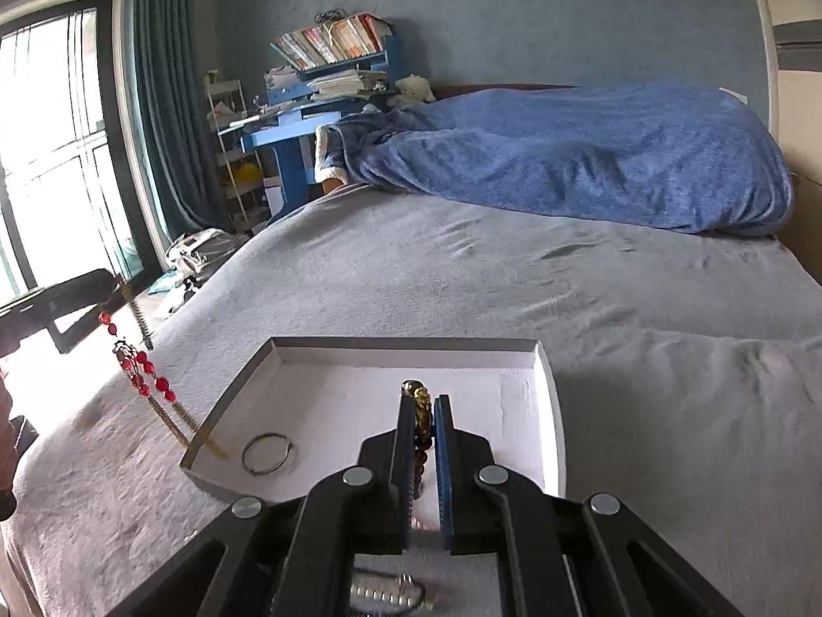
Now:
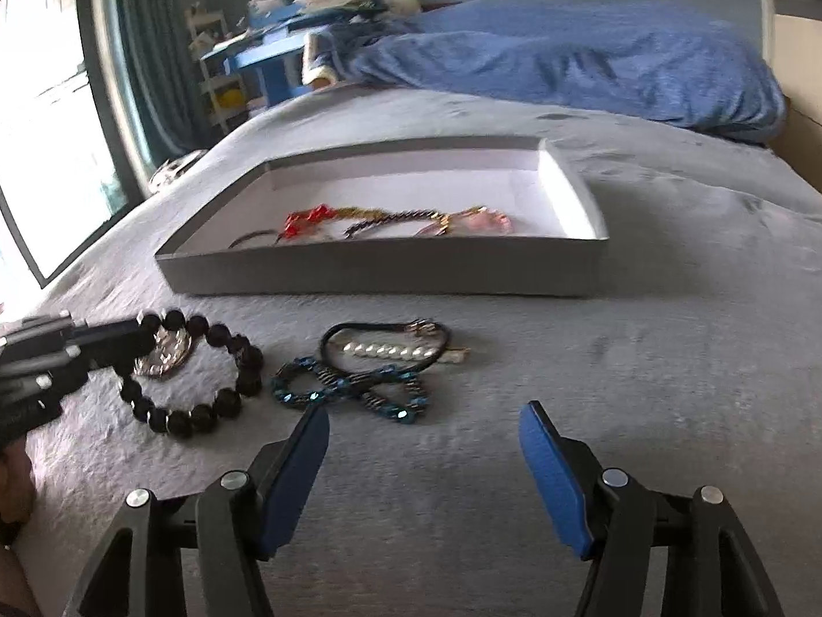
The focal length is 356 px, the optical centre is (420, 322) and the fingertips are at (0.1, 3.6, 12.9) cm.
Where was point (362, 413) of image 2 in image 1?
out of view
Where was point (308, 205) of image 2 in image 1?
[314, 405]
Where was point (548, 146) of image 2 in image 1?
[542, 346]
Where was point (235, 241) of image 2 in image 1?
[247, 445]
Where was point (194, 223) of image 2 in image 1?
[210, 424]
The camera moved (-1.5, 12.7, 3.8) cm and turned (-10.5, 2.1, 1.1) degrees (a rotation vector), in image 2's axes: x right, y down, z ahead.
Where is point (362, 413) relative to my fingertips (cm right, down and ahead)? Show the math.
In image 1: out of view, so can't triangulate
Depth ~ 14.5 cm
Right of the camera ~ -2.5 cm
Down from the camera ~ 3.8 cm
Offset = (right, down, depth) - fingertips = (-2.5, 3.8, 14.5) - (0.1, 3.6, 12.9) = (-2.6, 0.2, 1.6) cm
Between the fingers? maybe
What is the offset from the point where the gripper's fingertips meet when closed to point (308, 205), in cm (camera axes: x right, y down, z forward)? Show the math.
In image 1: (314, 405)
Lens distortion: too large to triangulate
Depth ~ 30.4 cm
Right of the camera ~ -10.3 cm
Down from the camera ~ -10.8 cm
Offset = (right, down, depth) - fingertips = (-10.3, -10.8, 30.4) - (0.1, 3.6, 12.9) = (-10.4, -14.4, 17.5) cm
Between the fingers? no
